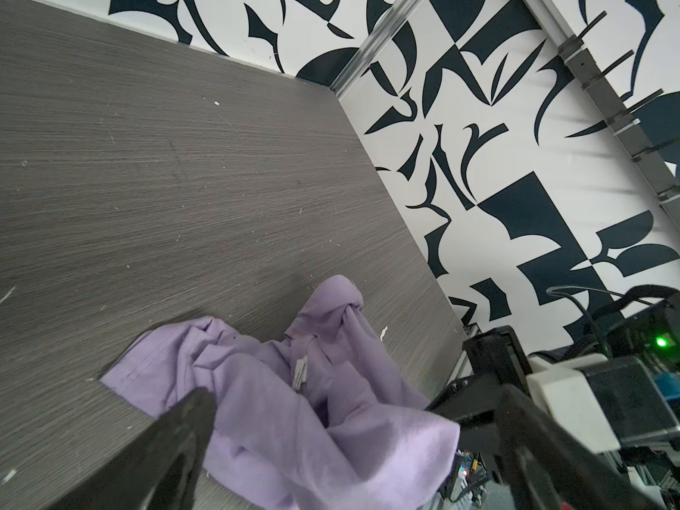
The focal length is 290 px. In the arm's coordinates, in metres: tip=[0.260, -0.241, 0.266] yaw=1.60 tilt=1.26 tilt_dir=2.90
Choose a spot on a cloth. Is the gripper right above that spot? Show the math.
Cloth: pixel (338, 446)
Where the gripper would land: (148, 464)
Gap right in the image ≈ 0.084 m
Gap up in the image ≈ 0.005 m
Image right, in the arm's axes = (cos(yaw), sin(yaw)) = (cos(1.60), sin(1.60)) = (-0.029, 1.000)
Image up, in the arm's axes = (-sin(yaw), cos(yaw)) = (-1.000, -0.029)
Move = gap right * image right + gap up * image up = 0.084 * (-0.029, 1.000) + 0.005 * (-1.000, -0.029) = (-0.007, 0.084) m
Target = tip + move = (0.260, -0.241) + (-0.007, 0.084) = (0.253, -0.157) m
Distance to move = sqrt((-0.007)^2 + 0.084^2) = 0.084 m
Lined up (within 0.02 m)? 0.084 >= 0.02, so no
